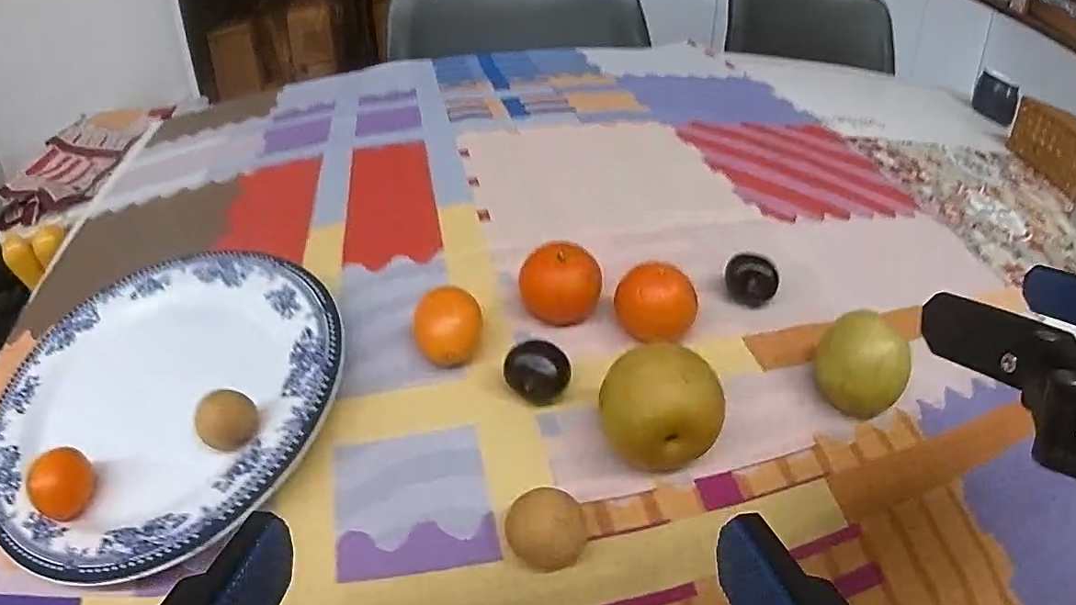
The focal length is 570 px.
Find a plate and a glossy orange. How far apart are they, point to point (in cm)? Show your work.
Plate: at (115, 379), depth ≈ 25.3 cm
Glossy orange: at (447, 317), depth ≈ 24.5 cm
Difference across the image ≈ 18.8 cm
Depth difference = 25.3 − 24.5 = 0.8 cm
Distance = √(difference across the image² + depth difference²) = √(18.8² + 0.8²) = 18.8 cm
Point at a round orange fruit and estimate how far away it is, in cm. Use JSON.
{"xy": [656, 305], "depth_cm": 24.8}
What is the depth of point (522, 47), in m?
0.67
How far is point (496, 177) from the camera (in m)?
0.39
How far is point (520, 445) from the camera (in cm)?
22.8
